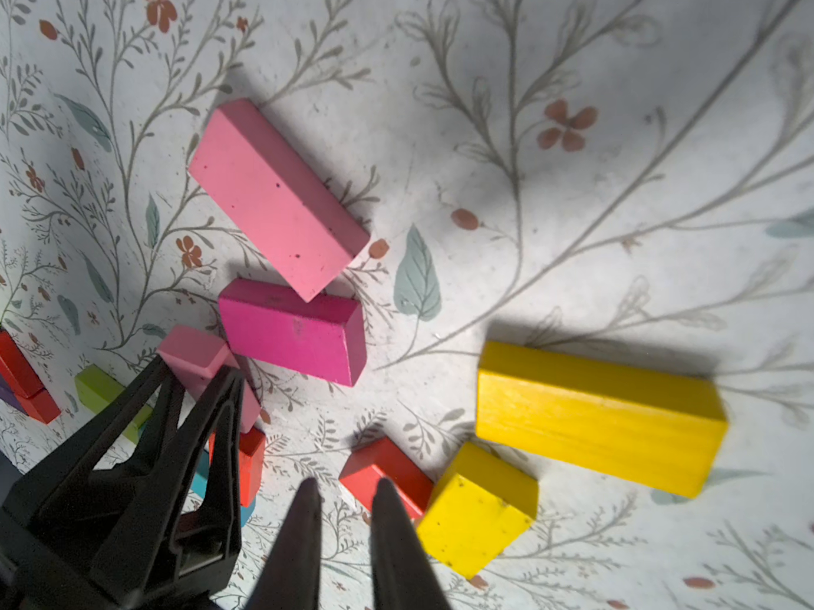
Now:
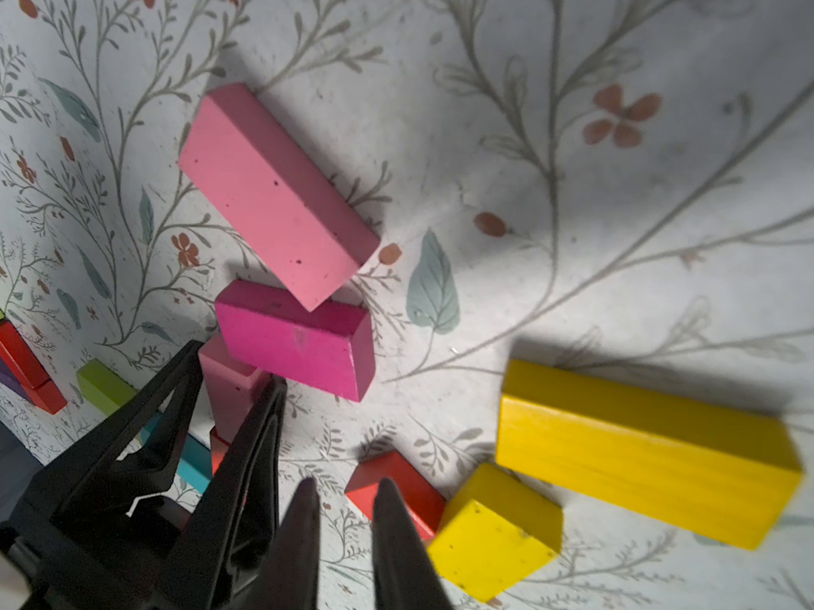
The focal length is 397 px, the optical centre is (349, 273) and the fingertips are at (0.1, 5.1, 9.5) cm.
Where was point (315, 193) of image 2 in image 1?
[312, 194]
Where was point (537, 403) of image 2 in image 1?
[509, 376]
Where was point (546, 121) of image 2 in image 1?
[507, 130]
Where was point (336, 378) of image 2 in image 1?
[330, 365]
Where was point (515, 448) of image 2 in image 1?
[492, 419]
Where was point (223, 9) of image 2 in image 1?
[231, 35]
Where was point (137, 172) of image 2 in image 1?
[145, 180]
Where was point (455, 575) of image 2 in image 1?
[443, 553]
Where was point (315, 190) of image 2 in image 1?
[313, 191]
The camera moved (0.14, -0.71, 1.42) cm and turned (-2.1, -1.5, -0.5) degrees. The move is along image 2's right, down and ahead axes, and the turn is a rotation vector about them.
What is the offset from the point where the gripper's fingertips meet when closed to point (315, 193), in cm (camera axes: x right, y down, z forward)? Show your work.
Match in image 1: (312, 194)
Lens distortion: small
With the camera's turn undone = (312, 194) rotated by (2.1, 1.5, 0.5) degrees = (323, 179)
Disparity in y = 179 - 193 = -14 px
Pixels from centre = 179 - 273 = -94 px
Depth = (focal length * move down - pixels from centre * move ahead) / disparity = (397 * (-0.71) - (-94) * 1.42) / (-14) = (-281.87 - (-133.48)) / (-14) = -148.39 / (-14) = 10.6 cm
Right of the camera = (x - centre x) * depth / focal length = (315 - 349) * 10.6 / 397 = -0.9 cm
Down from the camera = (y - centre y) * depth / focal length = (193 - 273) * 10.6 / 397 = -2.1 cm
Offset = (right, down, depth) - fingertips = (-0.9, -2.1, 10.6) - (0.1, 5.1, 9.5) = (-1.0, -7.2, 1.1) cm
Is that point where the fingertips would close? no
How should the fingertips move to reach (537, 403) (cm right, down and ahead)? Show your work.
Match in image 1: (509, 376)
Lens distortion: small
With the camera's turn undone = (509, 376) rotated by (2.1, 1.5, 0.5) degrees = (519, 363)
Disparity in y = 363 - 403 = -40 px
Pixels from centre = 363 - 273 = 90 px
Depth = (focal length * move down - pixels from centre * move ahead) / disparity = (397 * (-0.71) - 90 * 1.42) / (-40) = (-281.87 - 127.8) / (-40) = -409.67 / (-40) = 10.2 cm
Right of the camera ~ 4.8 cm
Down from the camera ~ 3.1 cm
Offset = (right, down, depth) - fingertips = (4.8, 3.1, 10.2) - (0.1, 5.1, 9.5) = (4.7, -2.0, 0.7) cm
Is that point where the fingertips would close? no
